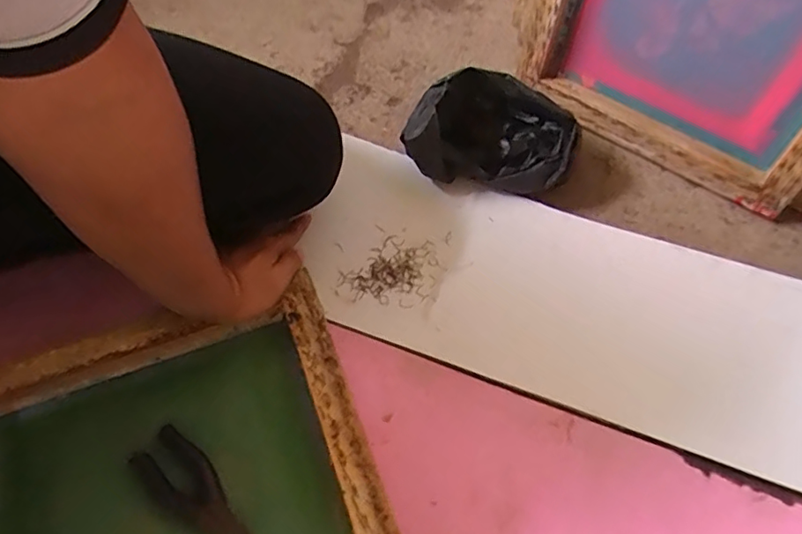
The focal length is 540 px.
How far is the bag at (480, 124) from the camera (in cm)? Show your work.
Edge pixels: (400, 134), (581, 134)
True size: about 21.9 cm
Size in the image = 581 - 400 = 181 px
Distance from the camera = focal length * true size / size in the image = 540 * 21.9 / 181 = 65.3 cm
